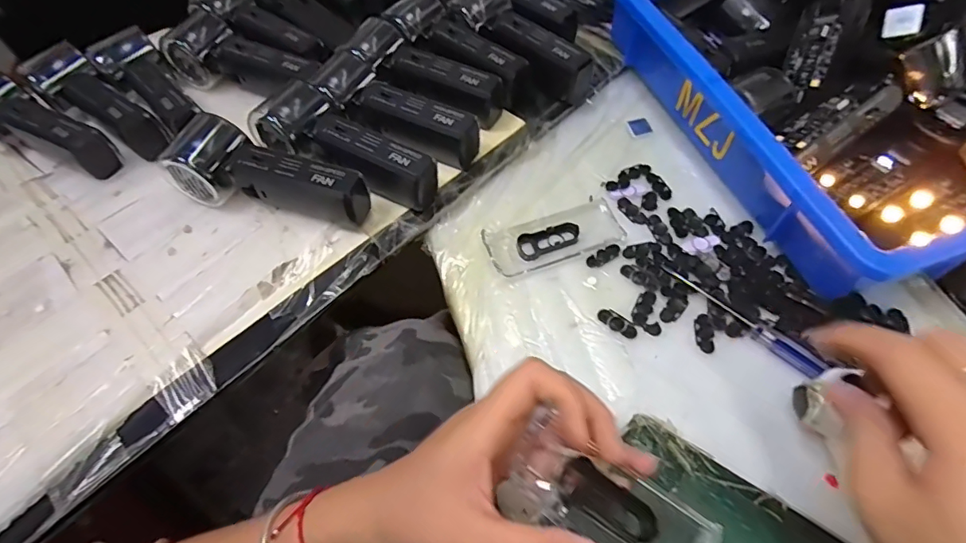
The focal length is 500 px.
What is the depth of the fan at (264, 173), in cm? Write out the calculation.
Endpoints: (170, 144), (364, 222)
Physical span ≈ 16.5 cm
Span in pixels = √((364 − 170)² + (222 − 144)²) = 209 px
Depth = focal length × physical span ÷ span in pixels = 500 × 16.5 ÷ 209 = 39.5 cm
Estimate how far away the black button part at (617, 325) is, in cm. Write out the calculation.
Endpoints: (598, 311), (636, 336)
Physical span ≈ 3.2 cm
Span in pixels = √((636 − 598)² + (336 − 311)²) = 45 px
Depth = focal length × physical span ÷ span in pixels = 500 × 3.2 ÷ 45 = 35.6 cm
